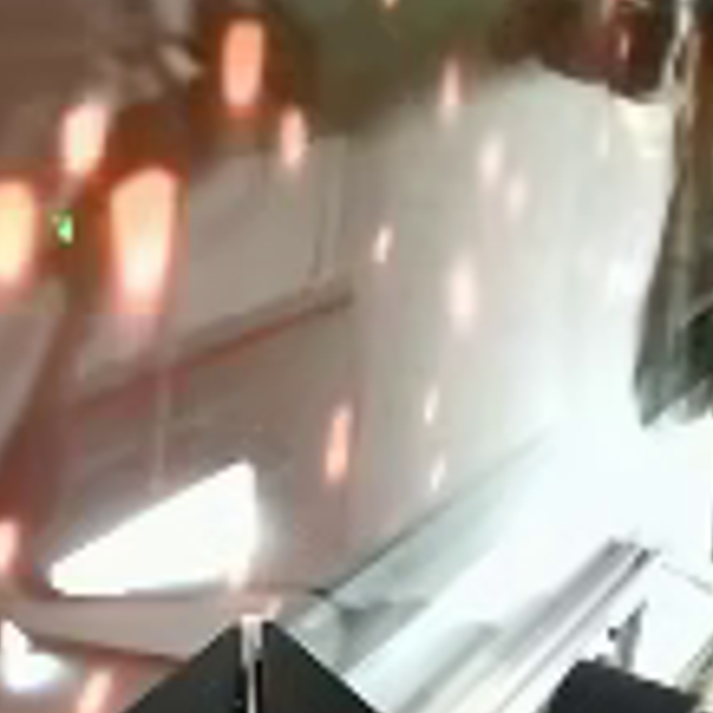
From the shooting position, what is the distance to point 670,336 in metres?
0.95

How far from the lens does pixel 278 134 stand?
0.48m

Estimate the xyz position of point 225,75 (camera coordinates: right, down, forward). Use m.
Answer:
(-0.037, -0.079, 0.445)

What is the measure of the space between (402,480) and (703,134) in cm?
34.1

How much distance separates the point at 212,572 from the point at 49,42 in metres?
0.21

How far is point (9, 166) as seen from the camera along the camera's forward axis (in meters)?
0.37

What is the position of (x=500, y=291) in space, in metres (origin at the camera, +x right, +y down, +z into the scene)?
(0.061, -0.028, 0.681)

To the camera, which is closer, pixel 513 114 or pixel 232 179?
pixel 232 179

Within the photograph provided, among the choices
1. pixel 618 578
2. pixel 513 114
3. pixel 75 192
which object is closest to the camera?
pixel 75 192

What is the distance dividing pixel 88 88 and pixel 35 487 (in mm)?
106

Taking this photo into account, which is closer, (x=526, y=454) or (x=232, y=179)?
(x=232, y=179)

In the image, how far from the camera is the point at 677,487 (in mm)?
1068

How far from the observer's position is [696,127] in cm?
87.1

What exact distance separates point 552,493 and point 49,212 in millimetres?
490

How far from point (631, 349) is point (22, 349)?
0.55m

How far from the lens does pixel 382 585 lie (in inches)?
25.85

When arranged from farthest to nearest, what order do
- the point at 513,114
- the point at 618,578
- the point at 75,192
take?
the point at 618,578 → the point at 513,114 → the point at 75,192

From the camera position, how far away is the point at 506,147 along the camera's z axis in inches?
25.36

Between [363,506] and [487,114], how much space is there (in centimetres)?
15.9

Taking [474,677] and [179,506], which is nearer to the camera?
[179,506]

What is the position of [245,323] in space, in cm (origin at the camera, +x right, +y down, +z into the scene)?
(-3.5, -1.0, 49.1)

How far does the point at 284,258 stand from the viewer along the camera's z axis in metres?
0.50

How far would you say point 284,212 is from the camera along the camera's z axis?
495 mm
